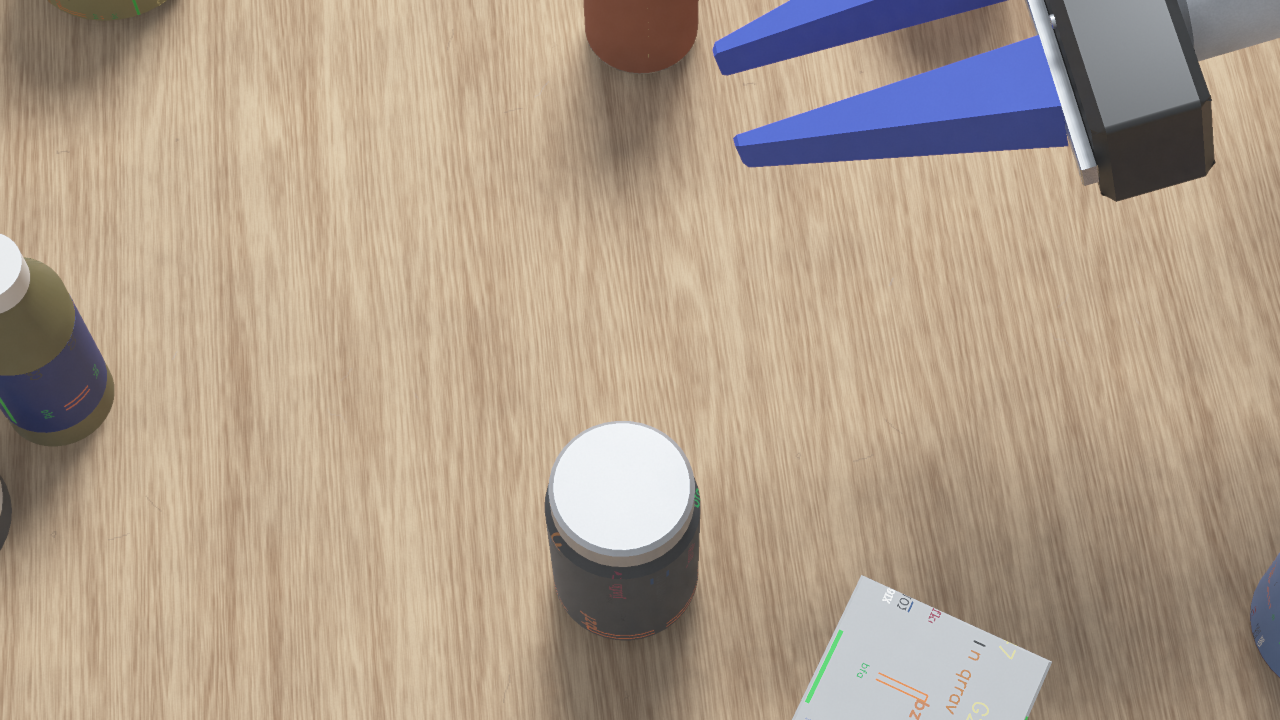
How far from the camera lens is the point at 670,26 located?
3.302ft

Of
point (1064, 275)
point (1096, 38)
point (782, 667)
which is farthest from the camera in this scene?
point (1064, 275)

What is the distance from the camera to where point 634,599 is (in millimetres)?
871

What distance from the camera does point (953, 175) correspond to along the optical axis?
3.331 ft

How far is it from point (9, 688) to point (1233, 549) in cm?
51.1

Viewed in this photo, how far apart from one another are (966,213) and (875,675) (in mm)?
427

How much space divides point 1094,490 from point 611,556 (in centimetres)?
23.4

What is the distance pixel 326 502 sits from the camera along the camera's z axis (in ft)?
3.116

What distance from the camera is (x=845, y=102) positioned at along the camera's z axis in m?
0.766

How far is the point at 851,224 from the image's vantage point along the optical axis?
3.297 feet

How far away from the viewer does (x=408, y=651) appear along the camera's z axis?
921 mm

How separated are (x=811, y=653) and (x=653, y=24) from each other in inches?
11.43

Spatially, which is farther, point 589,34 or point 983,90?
point 589,34

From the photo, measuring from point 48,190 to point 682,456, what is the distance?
0.350 m

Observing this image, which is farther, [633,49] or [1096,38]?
[633,49]

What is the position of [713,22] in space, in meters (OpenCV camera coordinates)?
(0.035, -0.159, 1.052)

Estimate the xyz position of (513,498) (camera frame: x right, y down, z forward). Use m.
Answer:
(-0.054, 0.059, 0.950)

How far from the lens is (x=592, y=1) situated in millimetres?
1002

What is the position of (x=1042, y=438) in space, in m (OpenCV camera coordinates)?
(0.173, 0.034, 0.959)

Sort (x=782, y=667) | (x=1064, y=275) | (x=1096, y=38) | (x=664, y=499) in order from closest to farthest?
1. (x=1096, y=38)
2. (x=664, y=499)
3. (x=782, y=667)
4. (x=1064, y=275)

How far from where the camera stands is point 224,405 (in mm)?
970

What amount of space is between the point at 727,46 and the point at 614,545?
19.0 cm
